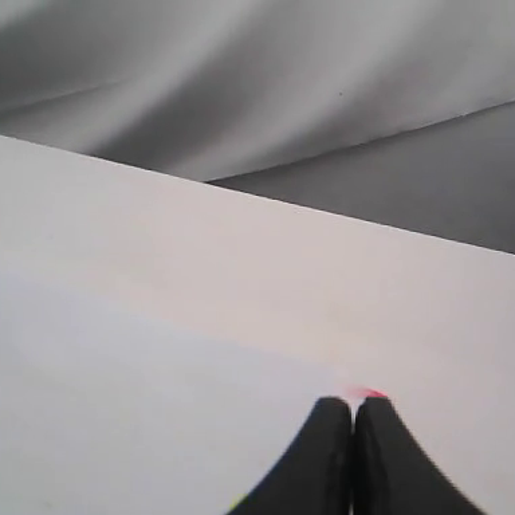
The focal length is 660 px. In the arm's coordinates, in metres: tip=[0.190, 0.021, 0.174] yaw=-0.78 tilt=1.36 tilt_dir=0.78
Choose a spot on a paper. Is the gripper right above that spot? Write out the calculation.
Paper: at (90, 416)
Going straight down, the gripper lands: below the picture
Offset right in the picture ≈ -0.152 m
Offset up in the picture ≈ 0.246 m
Picture right, in the arm's axes = (cos(yaw), sin(yaw)) = (cos(-0.78), sin(-0.78)) = (0.711, -0.703)
Picture up, in the arm's axes = (-sin(yaw), cos(yaw)) = (0.703, 0.711)
Move = offset right * picture right + offset up * picture up = -0.152 * (0.711, -0.703) + 0.246 * (0.703, 0.711) = (0.065, 0.282) m
New position = tip + move = (0.190, 0.021) + (0.065, 0.282) = (0.255, 0.303) m
Length of the move = sqrt(0.065^2 + 0.282^2) = 0.289 m
Lined up (within 0.02 m)? 0.289 >= 0.02, so no
